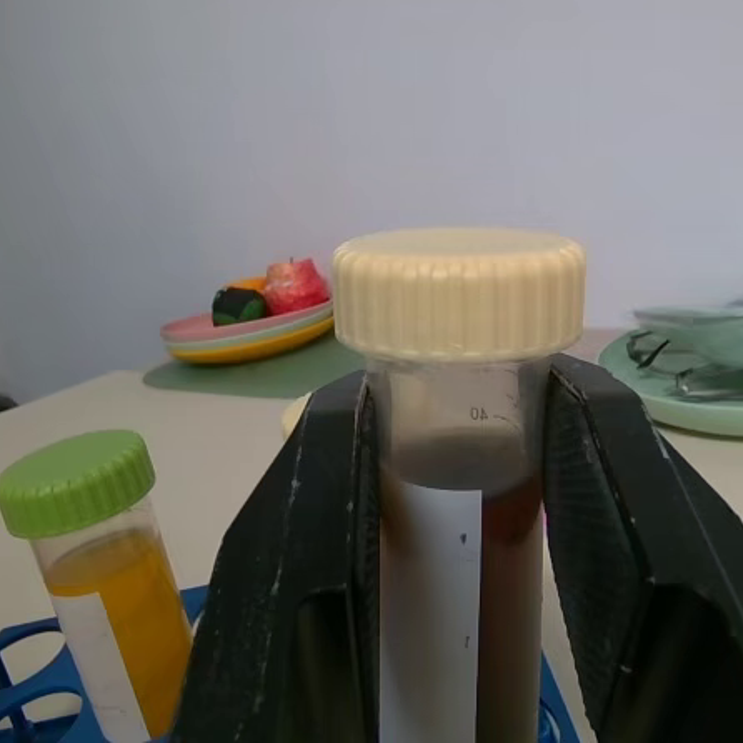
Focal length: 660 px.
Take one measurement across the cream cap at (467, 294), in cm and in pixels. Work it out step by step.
Real span ≈ 3.0 cm
Edges: (334, 294), (583, 294)
Span in the image = 583 − 334 = 249 px
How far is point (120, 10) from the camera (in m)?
0.80
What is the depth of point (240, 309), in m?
0.70
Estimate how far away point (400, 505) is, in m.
0.09
